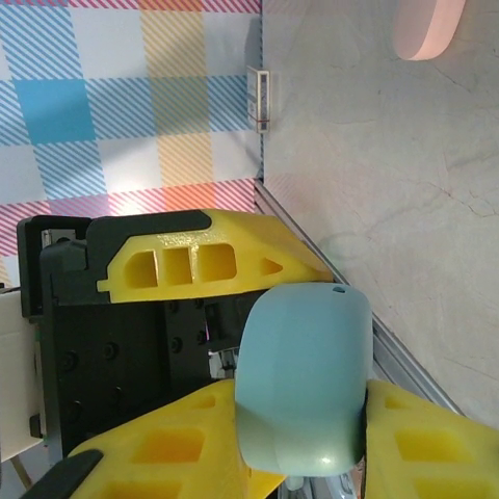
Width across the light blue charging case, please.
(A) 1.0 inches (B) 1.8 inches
A
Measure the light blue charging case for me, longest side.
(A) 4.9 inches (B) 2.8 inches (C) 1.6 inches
C
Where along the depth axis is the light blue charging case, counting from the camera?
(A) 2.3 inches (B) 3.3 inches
B
